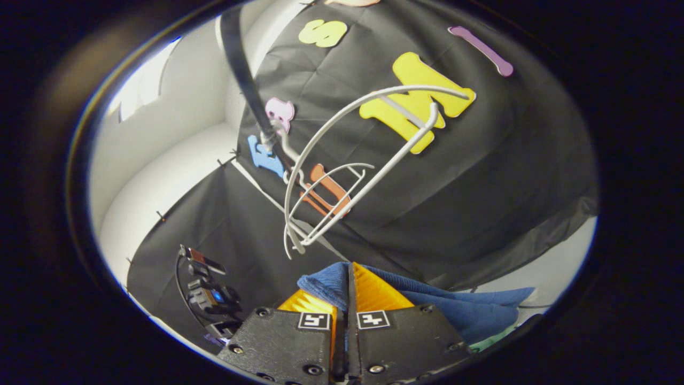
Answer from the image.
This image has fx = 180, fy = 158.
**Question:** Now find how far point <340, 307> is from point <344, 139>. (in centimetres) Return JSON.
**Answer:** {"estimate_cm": 65.7}

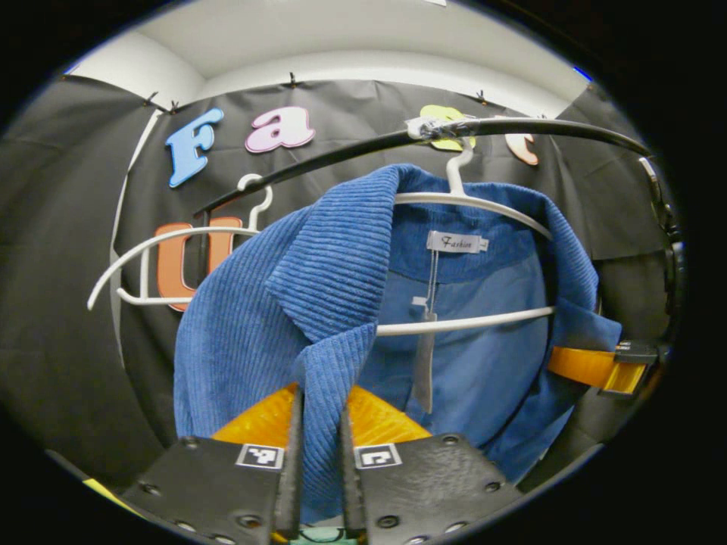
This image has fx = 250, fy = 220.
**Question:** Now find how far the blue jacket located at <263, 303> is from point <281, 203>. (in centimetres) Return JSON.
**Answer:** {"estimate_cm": 50.8}

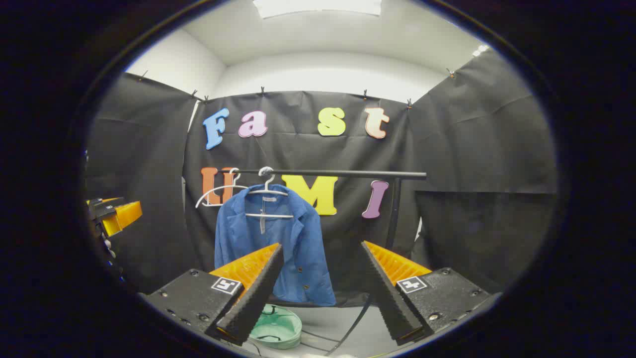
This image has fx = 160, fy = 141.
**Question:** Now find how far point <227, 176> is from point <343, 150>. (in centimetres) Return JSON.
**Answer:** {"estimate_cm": 79.7}

